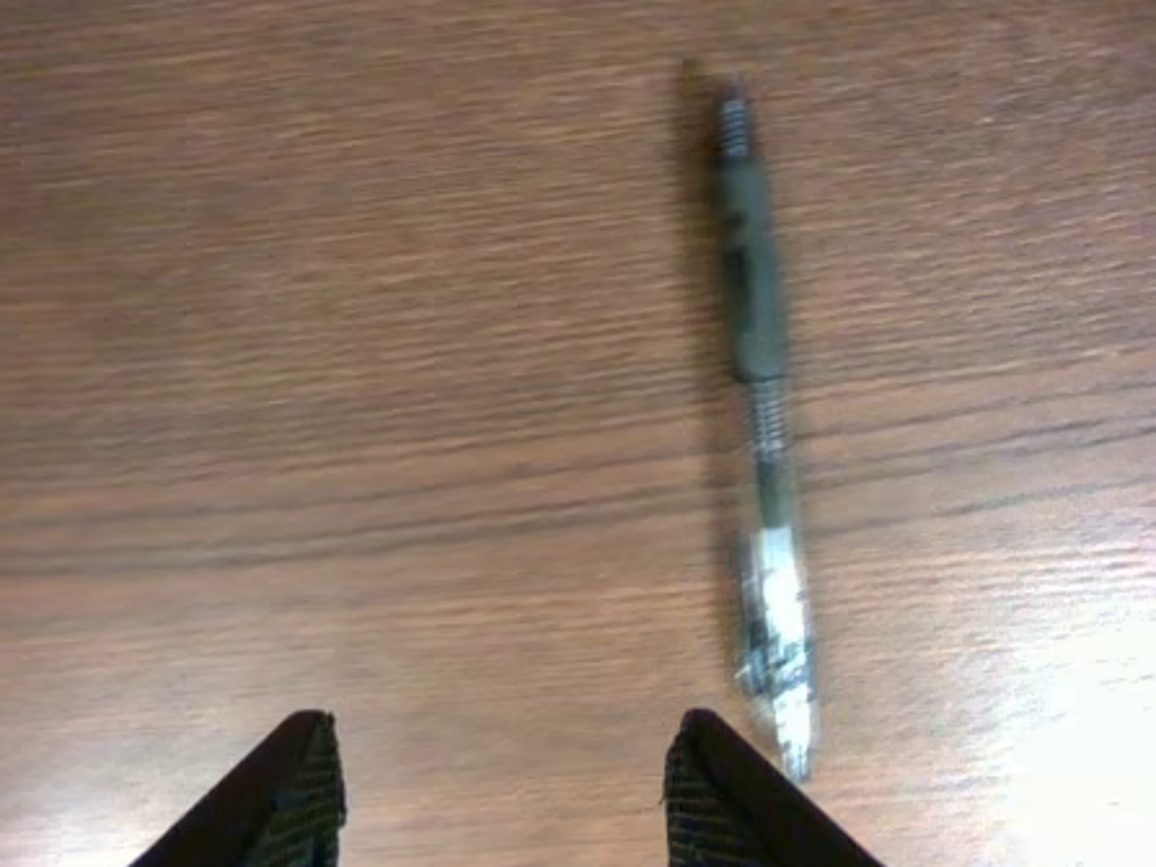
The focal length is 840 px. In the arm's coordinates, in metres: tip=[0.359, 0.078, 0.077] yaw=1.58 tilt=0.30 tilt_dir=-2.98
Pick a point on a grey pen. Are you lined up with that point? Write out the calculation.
Grey pen: pixel (779, 679)
Going straight down, the gripper lands at: (533, 554)
Offset right in the picture ≈ 0.052 m
Offset up in the picture ≈ -0.023 m
Picture right, in the arm's axes = (cos(yaw), sin(yaw)) = (cos(1.58), sin(1.58)) = (-0.009, 1.000)
Picture up, in the arm's axes = (-sin(yaw), cos(yaw)) = (-1.000, -0.009)
Move = offset right * picture right + offset up * picture up = 0.052 * (-0.009, 1.000) + (-0.023) * (-1.000, -0.009) = (0.023, 0.052) m
Goal = tip + move = (0.359, 0.078) + (0.023, 0.052) = (0.382, 0.130) m
Length of the move = sqrt(0.023^2 + 0.052^2) = 0.057 m
Lined up (within 0.02 m)? 0.057 >= 0.02, so no
